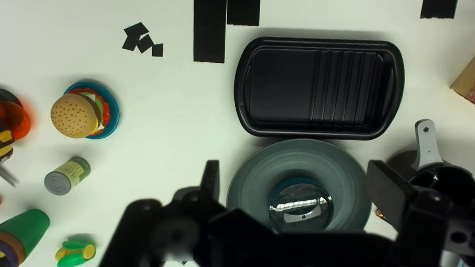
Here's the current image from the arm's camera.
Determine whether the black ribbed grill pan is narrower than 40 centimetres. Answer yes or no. Yes
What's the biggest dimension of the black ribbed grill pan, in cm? Approx. 25.7 centimetres
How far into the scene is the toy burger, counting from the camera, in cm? Approx. 40.7 centimetres
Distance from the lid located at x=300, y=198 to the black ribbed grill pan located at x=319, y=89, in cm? Approx. 18.6 centimetres
